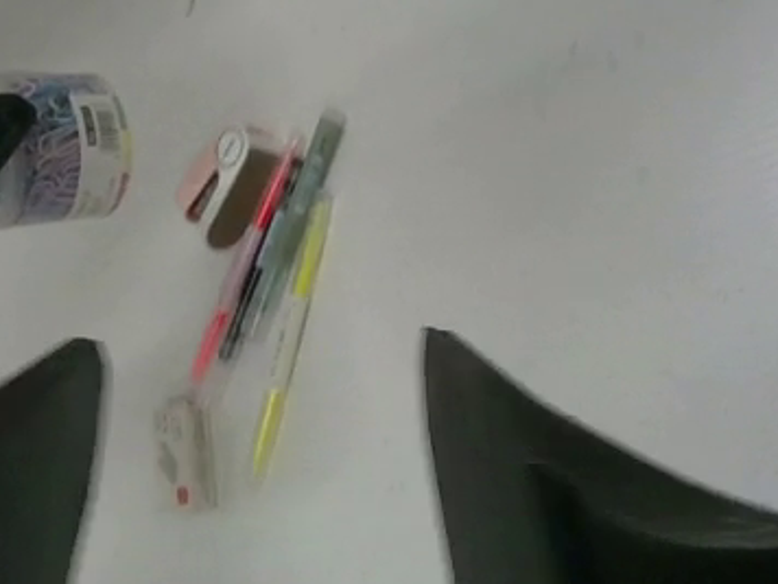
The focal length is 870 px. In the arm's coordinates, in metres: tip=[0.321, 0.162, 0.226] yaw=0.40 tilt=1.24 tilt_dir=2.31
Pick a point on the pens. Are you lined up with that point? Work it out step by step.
Pens: at (278, 259)
Spot straight below the gripper: (698, 394)
Gap right in the picture ~ -0.189 m
Gap up in the picture ~ 0.075 m
Picture right, in the arm's axes = (cos(yaw), sin(yaw)) = (cos(0.40), sin(0.40)) = (0.921, 0.389)
Picture up, in the arm's axes = (-sin(yaw), cos(yaw)) = (-0.389, 0.921)
Move = gap right * picture right + gap up * picture up = -0.189 * (0.921, 0.389) + 0.075 * (-0.389, 0.921) = (-0.203, -0.004) m
New position = tip + move = (0.321, 0.162) + (-0.203, -0.004) = (0.118, 0.158) m
Length of the move = sqrt((-0.203)**2 + (-0.004)**2) = 0.203 m
Lined up (within 0.02 m)? 0.203 >= 0.02, so no
